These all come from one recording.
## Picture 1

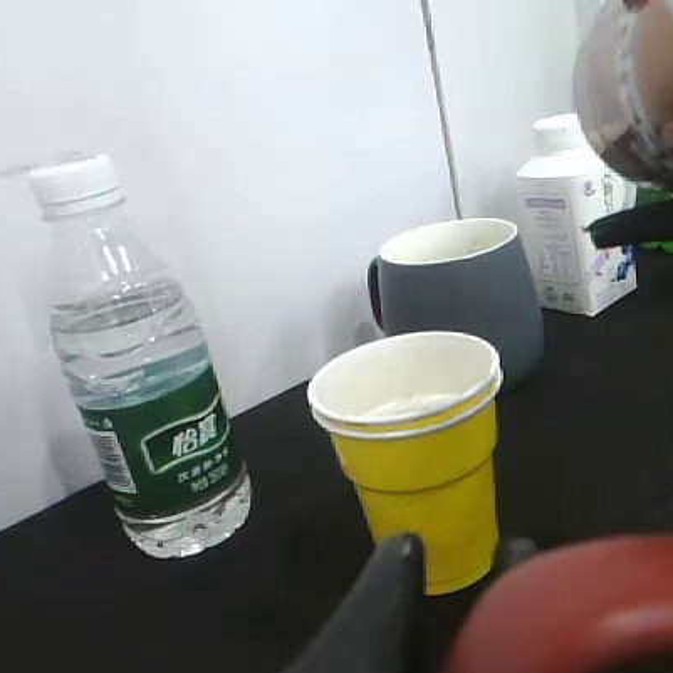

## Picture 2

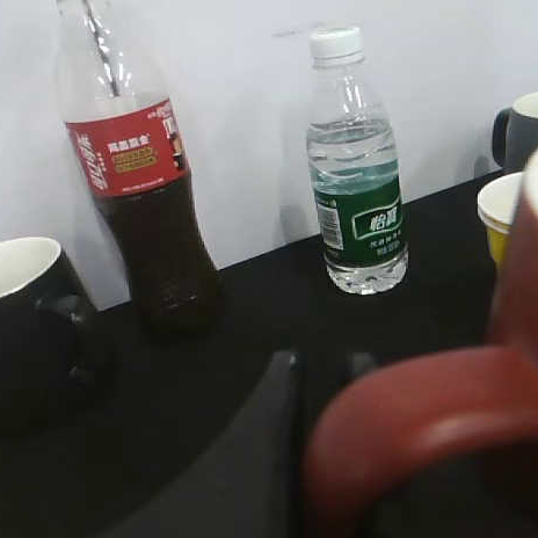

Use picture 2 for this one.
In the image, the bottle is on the right.
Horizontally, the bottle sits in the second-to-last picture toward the left.
